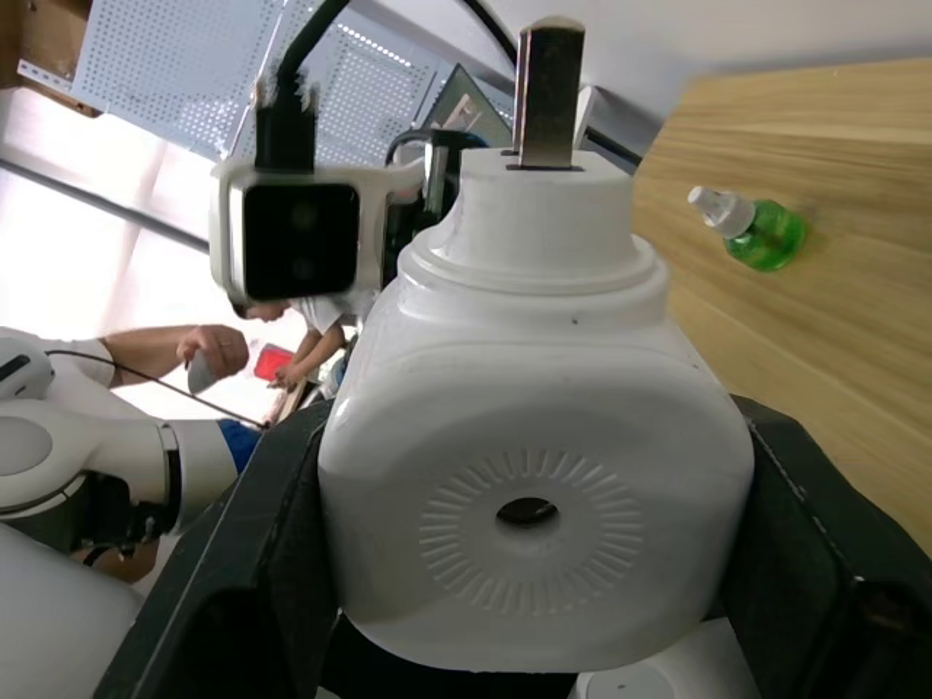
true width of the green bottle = 4 centimeters
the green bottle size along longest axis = 8 centimeters
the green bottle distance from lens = 37 centimeters
